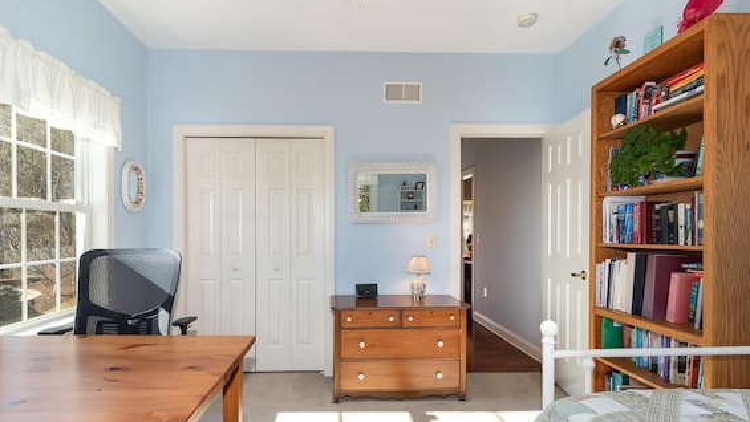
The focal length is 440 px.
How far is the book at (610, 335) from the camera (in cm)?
243.2
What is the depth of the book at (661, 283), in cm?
210.5
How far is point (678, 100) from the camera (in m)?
1.946
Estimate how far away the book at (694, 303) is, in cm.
191.3
